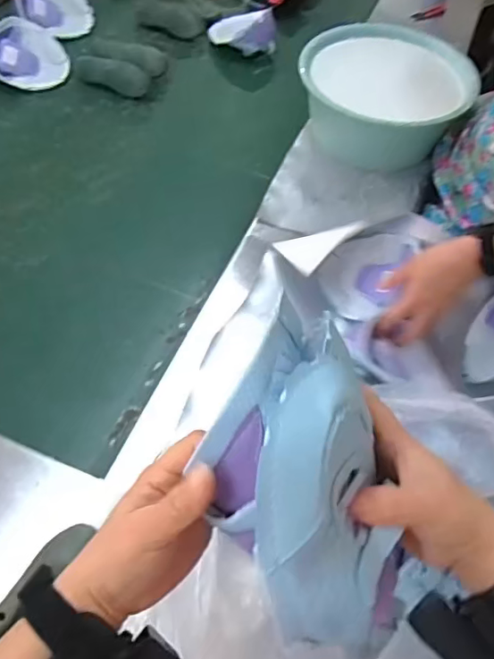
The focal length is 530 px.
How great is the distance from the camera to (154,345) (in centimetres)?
79.3

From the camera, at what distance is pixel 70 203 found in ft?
2.986

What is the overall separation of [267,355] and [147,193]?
2.316 ft

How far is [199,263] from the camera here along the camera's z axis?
33.66 inches

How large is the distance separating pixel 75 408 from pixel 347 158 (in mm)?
617

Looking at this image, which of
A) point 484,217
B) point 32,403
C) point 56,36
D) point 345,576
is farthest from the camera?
point 56,36

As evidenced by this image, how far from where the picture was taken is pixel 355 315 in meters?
0.771

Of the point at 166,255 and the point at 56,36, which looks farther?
the point at 56,36

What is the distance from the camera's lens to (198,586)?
1.494 ft

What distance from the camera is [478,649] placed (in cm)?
32.4

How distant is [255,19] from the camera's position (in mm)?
1141

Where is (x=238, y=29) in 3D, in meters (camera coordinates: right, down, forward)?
(-0.019, -0.642, 1.150)

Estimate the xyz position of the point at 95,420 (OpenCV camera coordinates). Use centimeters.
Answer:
(-21.2, 12.7, 74.4)

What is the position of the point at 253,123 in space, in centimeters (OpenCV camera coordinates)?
(1.3, -41.1, 107.3)

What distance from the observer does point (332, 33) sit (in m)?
1.000

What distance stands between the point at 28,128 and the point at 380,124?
643 millimetres

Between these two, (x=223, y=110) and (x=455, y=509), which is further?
(x=223, y=110)

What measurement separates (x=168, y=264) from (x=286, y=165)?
0.291m

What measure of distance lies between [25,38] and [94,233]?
494 mm

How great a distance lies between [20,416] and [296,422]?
0.587m

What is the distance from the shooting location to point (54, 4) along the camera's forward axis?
115.4 cm

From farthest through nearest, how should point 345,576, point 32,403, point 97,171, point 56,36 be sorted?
point 56,36
point 97,171
point 32,403
point 345,576

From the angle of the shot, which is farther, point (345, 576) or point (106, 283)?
point (106, 283)
